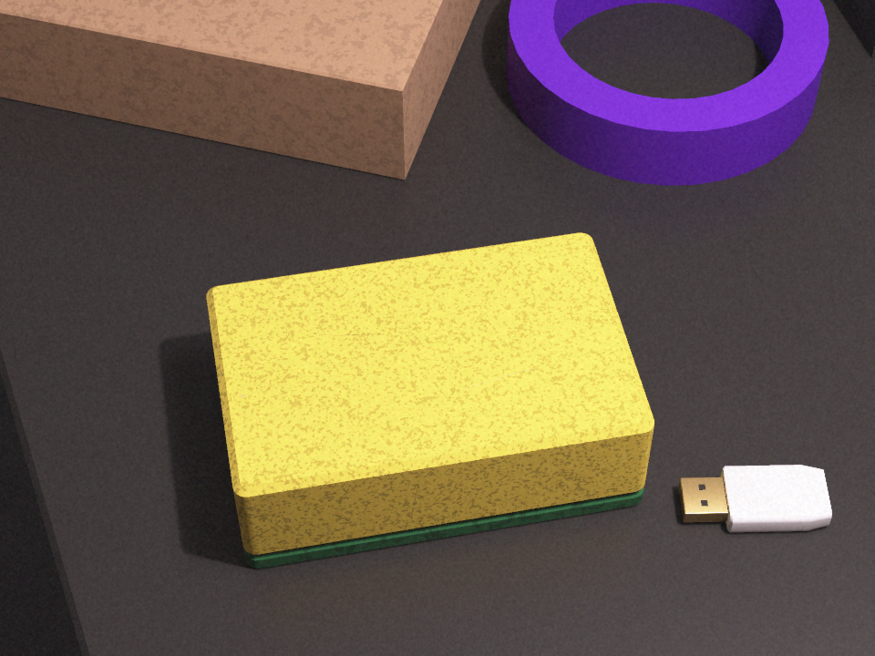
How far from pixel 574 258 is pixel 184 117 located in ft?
0.501

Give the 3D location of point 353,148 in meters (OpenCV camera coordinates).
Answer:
(-0.027, -0.057, 0.542)

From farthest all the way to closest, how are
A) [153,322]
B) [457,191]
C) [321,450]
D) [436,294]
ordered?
[457,191] → [153,322] → [436,294] → [321,450]

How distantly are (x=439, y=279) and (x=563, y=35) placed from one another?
155 millimetres

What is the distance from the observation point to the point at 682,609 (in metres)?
0.446

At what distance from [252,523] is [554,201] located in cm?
16.3

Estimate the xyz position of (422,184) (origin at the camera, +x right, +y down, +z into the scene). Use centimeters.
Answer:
(-0.5, -4.6, 54.6)

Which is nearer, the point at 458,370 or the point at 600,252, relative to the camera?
the point at 458,370

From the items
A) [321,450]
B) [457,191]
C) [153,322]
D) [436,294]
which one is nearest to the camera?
[321,450]

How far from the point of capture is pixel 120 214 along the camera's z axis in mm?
538

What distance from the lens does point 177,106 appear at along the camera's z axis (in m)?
0.550

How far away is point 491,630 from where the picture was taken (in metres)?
0.443

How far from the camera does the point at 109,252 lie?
528mm

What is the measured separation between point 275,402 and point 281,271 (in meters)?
0.088

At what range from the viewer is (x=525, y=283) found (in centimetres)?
46.9

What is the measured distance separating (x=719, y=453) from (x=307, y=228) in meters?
0.149

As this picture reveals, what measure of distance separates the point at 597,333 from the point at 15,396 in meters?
0.171

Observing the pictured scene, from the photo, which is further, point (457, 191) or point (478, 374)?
point (457, 191)

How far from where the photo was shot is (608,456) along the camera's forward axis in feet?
1.459

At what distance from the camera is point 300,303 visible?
46.5 cm

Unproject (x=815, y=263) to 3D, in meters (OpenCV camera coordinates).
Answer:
(0.117, -0.020, 0.523)

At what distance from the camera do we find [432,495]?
0.443 metres
